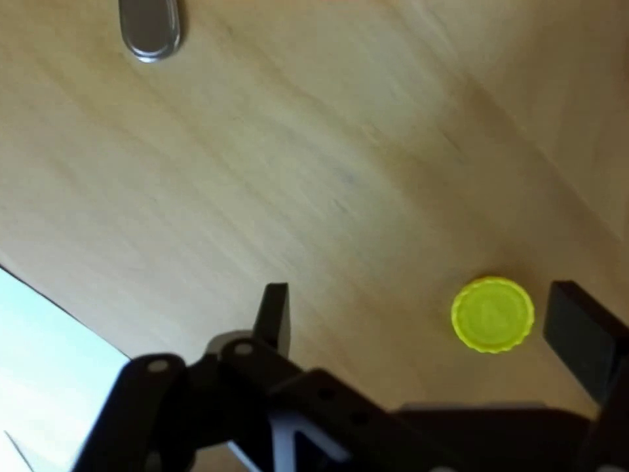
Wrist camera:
Q1. Depth comparison between pixel (x=543, y=92) and pixel (x=215, y=309): which is farther? Reply in plain English.
A1. Out of pixel (x=543, y=92) and pixel (x=215, y=309), the one further from the camera is pixel (x=215, y=309).

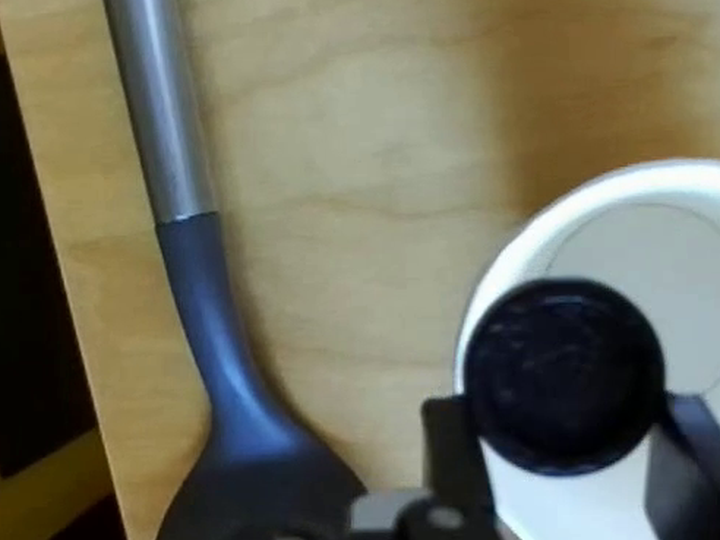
Q2. Depth comparison between pixel (x=381, y=114) and the round black disc near (x=565, y=365): which is farther? Reply in plain English.
A2. Out of pixel (x=381, y=114) and the round black disc near (x=565, y=365), the one further from the camera is pixel (x=381, y=114).

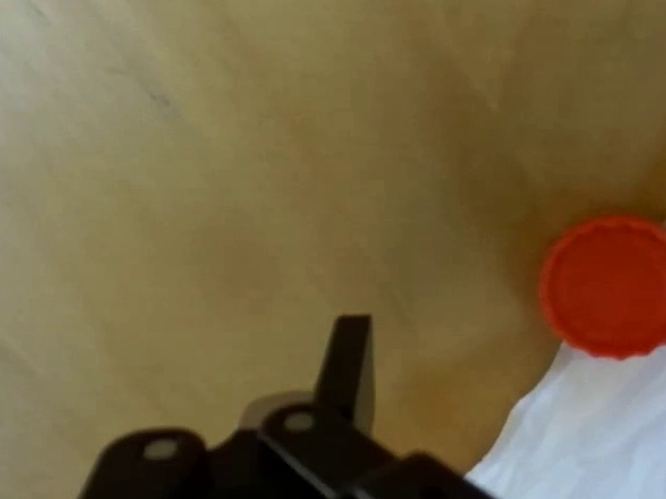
Q3. Depth comparison between pixel (x=104, y=432) and pixel (x=624, y=278): which is farther? Reply in plain English.
A3. Out of pixel (x=104, y=432) and pixel (x=624, y=278), the one further from the camera is pixel (x=104, y=432).

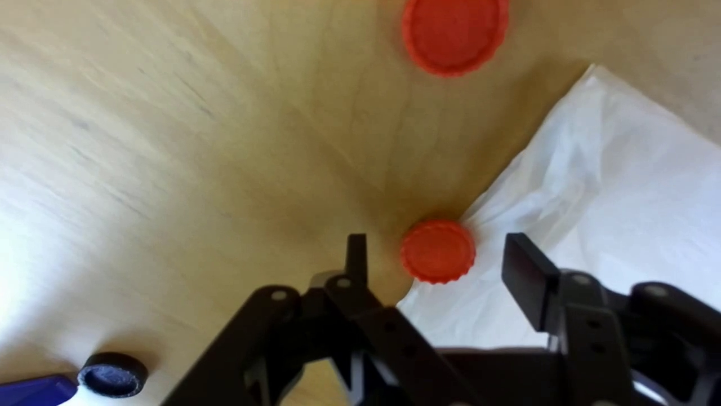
Q4. Depth comparison between pixel (x=154, y=25) and the red disc near (x=439, y=252): which is farther? Reply in plain English.
A4. Out of pixel (x=154, y=25) and the red disc near (x=439, y=252), the one further from the camera is the red disc near (x=439, y=252).

